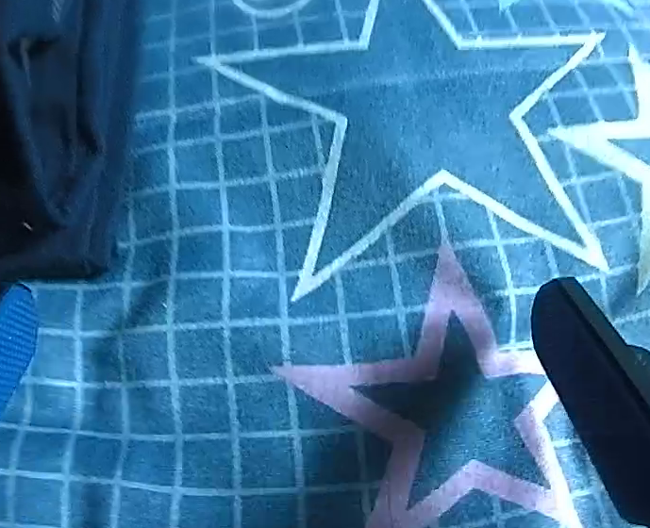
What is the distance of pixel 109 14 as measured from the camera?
0.482 feet

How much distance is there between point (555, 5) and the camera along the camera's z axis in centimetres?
16.2

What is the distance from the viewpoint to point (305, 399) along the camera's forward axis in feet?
0.417

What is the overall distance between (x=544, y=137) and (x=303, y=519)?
0.111m

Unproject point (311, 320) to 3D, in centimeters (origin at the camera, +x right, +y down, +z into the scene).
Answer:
(-0.3, 1.3, 13.3)

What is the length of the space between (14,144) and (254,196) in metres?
0.062

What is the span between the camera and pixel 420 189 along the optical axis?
0.467 ft

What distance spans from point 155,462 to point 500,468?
0.246ft

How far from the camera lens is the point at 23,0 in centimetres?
12.6

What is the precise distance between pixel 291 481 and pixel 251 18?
129 mm

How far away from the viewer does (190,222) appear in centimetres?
14.2

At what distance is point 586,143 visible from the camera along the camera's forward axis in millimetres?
145

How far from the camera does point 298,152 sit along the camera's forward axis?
148mm

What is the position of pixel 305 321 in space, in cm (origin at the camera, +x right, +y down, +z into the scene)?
(-0.4, 1.3, 13.3)

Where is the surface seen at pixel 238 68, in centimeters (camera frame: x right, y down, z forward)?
(-2.4, -5.5, 15.7)

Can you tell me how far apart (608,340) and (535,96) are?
86mm

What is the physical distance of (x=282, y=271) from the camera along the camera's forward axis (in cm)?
13.8

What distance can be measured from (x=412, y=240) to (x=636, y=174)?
0.066 metres
